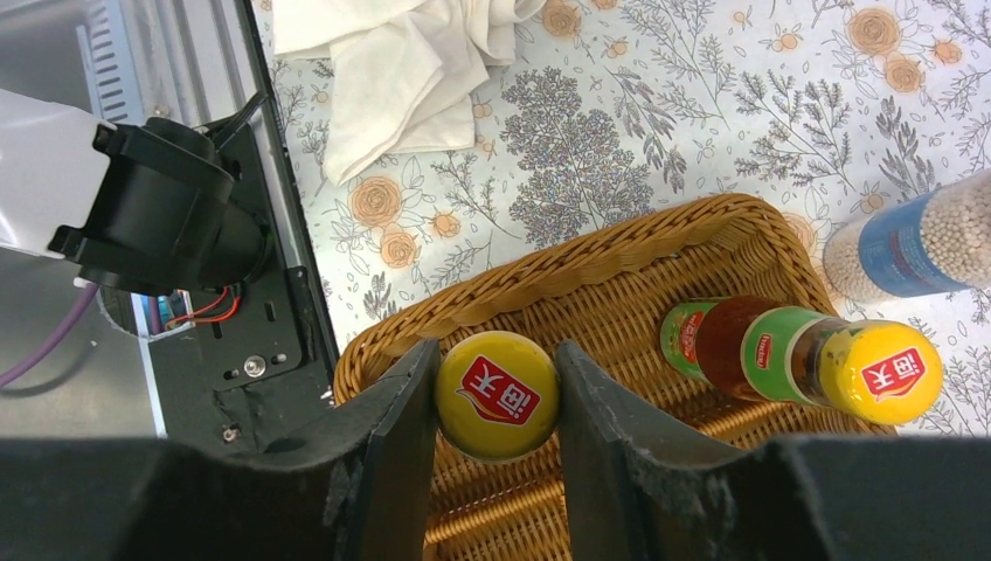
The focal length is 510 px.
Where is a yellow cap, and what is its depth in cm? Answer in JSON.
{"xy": [879, 357], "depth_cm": 15.7}
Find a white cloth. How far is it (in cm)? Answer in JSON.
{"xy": [410, 49], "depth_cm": 33.8}
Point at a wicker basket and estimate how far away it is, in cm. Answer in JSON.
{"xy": [589, 291], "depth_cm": 35.2}
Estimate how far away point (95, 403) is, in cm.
36.0
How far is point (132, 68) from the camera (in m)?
0.398
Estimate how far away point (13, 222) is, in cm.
19.5
